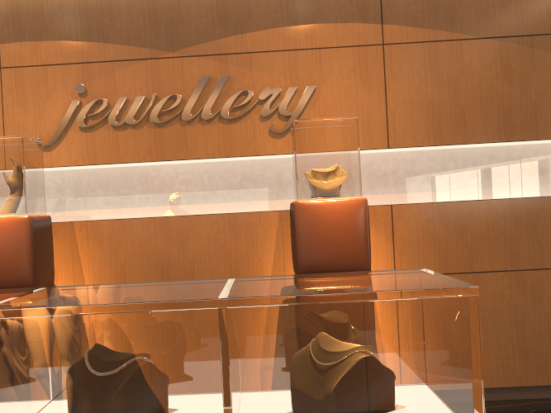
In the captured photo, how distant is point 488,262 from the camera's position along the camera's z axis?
532cm

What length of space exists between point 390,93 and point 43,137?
2.53 m

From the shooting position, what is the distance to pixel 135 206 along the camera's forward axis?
5.28m

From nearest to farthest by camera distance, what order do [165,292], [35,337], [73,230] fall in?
[35,337] < [165,292] < [73,230]

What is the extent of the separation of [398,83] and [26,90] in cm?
270

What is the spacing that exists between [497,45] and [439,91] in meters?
0.52

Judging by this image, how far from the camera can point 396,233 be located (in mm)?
5306

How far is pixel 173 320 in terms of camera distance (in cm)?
180

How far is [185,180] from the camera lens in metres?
5.29

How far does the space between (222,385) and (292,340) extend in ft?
0.68

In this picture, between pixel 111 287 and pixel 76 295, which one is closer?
pixel 76 295

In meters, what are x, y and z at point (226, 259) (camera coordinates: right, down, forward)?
(-0.35, 0.39, 5.29)

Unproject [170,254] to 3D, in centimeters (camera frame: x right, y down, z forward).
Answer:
(-76, 35, 528)

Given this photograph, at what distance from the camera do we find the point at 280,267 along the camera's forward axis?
5291 millimetres

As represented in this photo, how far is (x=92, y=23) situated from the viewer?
208 inches

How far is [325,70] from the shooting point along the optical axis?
5314 millimetres

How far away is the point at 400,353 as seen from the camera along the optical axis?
71.2 inches

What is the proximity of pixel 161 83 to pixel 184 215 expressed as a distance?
967 mm

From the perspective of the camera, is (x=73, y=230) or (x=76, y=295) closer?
(x=76, y=295)

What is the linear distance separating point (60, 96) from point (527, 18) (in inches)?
134

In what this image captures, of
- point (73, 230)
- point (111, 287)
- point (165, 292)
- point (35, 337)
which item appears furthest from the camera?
point (73, 230)

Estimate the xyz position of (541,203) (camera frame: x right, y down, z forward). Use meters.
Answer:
(1.89, -0.02, 5.32)

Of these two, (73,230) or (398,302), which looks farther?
(73,230)
